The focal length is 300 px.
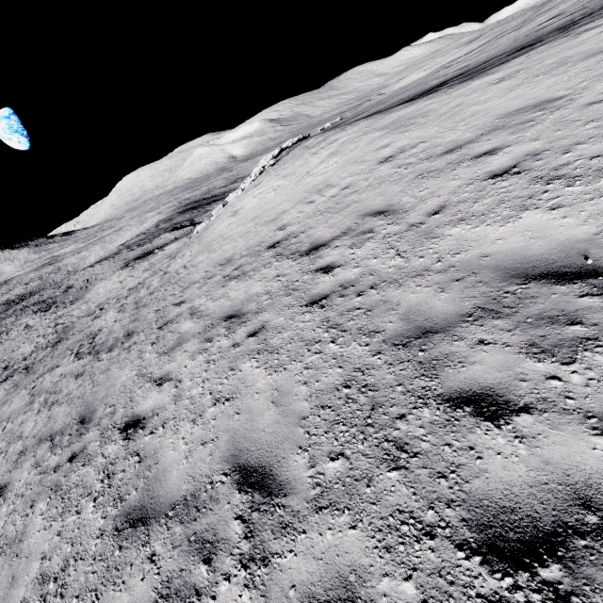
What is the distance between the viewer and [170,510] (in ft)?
11.5

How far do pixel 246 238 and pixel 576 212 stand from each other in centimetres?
922

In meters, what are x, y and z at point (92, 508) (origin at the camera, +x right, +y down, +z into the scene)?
(-2.94, 2.92, 4.25)

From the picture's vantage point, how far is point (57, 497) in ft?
16.2

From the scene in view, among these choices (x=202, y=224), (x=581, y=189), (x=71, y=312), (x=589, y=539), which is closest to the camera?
(x=589, y=539)

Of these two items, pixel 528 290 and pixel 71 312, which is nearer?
pixel 528 290

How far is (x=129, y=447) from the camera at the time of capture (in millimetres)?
5004

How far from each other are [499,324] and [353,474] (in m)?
2.20

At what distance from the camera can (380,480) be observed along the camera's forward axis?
260 centimetres

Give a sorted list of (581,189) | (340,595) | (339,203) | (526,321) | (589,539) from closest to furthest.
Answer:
1. (589,539)
2. (340,595)
3. (526,321)
4. (581,189)
5. (339,203)

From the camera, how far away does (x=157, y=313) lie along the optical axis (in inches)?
418

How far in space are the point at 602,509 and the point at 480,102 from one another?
10.1 meters

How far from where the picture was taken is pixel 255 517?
9.51 ft

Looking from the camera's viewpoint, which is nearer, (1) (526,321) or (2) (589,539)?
(2) (589,539)

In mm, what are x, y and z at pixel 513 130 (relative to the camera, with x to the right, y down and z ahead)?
(4588, -3709, 6539)

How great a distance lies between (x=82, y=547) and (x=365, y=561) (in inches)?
147

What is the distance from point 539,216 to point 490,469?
3757 millimetres

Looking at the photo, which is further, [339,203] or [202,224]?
[202,224]

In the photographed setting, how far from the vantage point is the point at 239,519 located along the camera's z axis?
297 centimetres

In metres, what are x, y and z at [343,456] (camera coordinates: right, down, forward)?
(0.41, 1.51, 2.94)

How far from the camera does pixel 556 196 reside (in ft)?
14.5

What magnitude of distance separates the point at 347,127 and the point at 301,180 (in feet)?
12.2

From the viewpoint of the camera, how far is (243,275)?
28.0ft
